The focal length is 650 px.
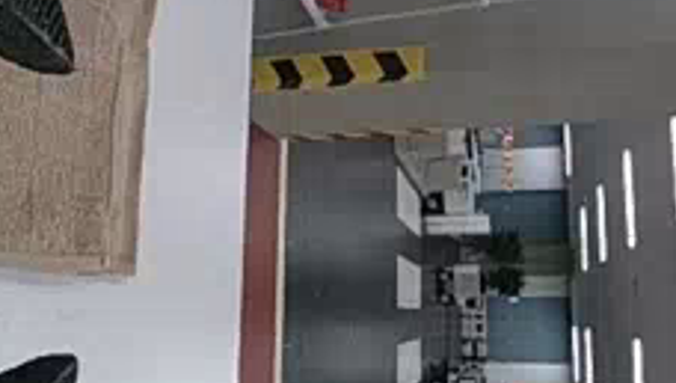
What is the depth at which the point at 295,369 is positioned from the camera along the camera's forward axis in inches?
134.34

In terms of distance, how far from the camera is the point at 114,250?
395 millimetres

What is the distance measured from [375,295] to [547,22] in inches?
148.01

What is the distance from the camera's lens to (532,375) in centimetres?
1356.1

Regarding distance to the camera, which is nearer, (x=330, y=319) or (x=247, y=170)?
(x=247, y=170)

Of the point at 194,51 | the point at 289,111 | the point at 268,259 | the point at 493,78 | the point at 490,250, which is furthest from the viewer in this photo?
the point at 490,250

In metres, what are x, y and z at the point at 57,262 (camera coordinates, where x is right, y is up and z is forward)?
(-0.150, -0.038, 0.339)

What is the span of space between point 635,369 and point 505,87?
7043mm

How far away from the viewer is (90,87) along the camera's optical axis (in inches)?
14.73

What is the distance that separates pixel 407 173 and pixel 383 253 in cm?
181.4

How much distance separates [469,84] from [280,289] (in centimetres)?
143.8

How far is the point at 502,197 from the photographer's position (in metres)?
13.949

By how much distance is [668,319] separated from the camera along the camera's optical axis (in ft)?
22.094

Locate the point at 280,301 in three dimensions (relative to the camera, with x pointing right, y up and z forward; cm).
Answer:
(-29.0, -54.8, 319.0)

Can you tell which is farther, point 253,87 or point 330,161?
point 330,161

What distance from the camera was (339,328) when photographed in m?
4.381

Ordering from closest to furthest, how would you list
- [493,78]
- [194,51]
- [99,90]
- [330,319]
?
[99,90] → [194,51] → [493,78] → [330,319]

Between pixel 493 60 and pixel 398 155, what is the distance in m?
4.854

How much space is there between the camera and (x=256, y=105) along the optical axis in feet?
8.481

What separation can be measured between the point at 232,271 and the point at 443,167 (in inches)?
325.80

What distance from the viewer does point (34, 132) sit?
0.330 m

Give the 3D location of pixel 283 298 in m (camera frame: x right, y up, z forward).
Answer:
(-0.281, -0.545, 3.258)

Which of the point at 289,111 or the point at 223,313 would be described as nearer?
the point at 223,313
